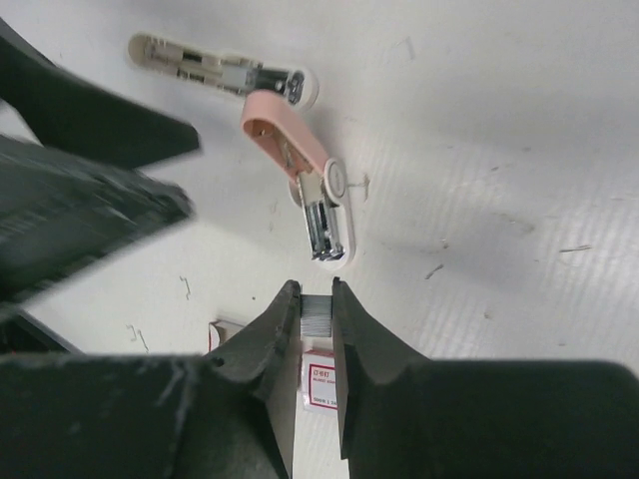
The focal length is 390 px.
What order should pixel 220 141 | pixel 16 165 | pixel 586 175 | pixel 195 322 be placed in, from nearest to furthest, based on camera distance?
pixel 16 165 < pixel 586 175 < pixel 220 141 < pixel 195 322

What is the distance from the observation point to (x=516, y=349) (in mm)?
202

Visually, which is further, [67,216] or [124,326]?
[124,326]

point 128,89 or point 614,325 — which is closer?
point 614,325

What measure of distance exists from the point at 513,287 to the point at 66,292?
15.88 inches

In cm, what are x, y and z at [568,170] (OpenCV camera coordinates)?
(11.8, -3.4, 18.3)

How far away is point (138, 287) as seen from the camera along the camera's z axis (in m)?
0.335

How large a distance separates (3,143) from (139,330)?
26.1cm

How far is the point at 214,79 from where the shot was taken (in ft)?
0.802

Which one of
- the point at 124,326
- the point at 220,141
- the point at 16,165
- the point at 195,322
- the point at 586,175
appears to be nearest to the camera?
the point at 16,165

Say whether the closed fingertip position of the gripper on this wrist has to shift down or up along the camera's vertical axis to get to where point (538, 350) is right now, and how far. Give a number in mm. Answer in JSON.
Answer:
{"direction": "down", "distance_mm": 38}

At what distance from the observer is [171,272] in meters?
0.314

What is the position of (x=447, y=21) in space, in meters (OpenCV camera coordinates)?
(0.066, -0.115, 0.200)

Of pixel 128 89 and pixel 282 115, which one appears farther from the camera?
pixel 128 89

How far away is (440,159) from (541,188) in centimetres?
5.1

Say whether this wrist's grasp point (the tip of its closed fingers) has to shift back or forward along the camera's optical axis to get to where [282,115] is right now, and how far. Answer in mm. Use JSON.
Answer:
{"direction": "forward", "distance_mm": 34}

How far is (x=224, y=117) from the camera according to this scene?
27.3 centimetres

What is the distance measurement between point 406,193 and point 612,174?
0.095 meters

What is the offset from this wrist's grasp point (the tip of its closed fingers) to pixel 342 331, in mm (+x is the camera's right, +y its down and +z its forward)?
(7, 4, -55)

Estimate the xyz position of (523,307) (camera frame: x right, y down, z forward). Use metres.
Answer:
(0.104, 0.034, 0.198)

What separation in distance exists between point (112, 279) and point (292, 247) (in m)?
0.196

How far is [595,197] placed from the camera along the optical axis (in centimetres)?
17.9

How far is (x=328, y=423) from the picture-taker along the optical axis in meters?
0.260

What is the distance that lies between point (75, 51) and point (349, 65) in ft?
0.880

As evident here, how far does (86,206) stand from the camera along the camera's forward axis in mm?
124

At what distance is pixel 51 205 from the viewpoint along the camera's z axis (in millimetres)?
121

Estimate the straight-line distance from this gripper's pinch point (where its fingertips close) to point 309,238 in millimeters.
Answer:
105
